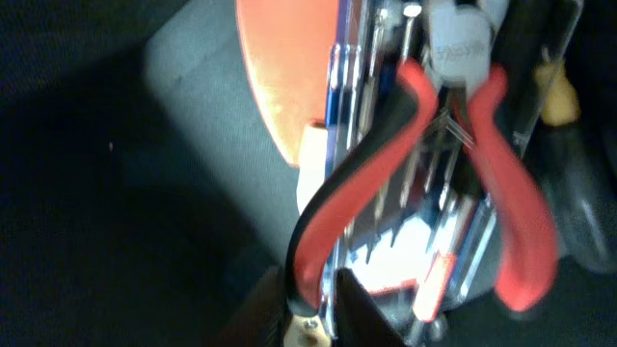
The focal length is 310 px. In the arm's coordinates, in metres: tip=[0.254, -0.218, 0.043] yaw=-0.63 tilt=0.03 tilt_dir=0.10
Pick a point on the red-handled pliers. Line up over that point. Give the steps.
Red-handled pliers: at (348, 191)
Spot straight below the gripper: (307, 285)
Offset right in the picture ≈ 0.011 m
Offset up in the picture ≈ 0.031 m
Picture right, in the arm's axes = (cos(yaw), sin(yaw)) = (cos(-0.63), sin(-0.63)) = (0.808, -0.589)
Picture up, in the arm's axes = (-sin(yaw), cos(yaw)) = (0.589, 0.808)
Move = offset right × picture right + offset up × picture up = 0.011 × (0.808, -0.589) + 0.031 × (0.589, 0.808) = (0.027, 0.019) m
Goal = tip + move = (0.254, -0.218) + (0.027, 0.019) = (0.281, -0.199) m
Distance to move = √(0.027² + 0.019²) = 0.033 m
Lined up to begin with (within 0.02 m)? 0.033 ≥ 0.02, so no
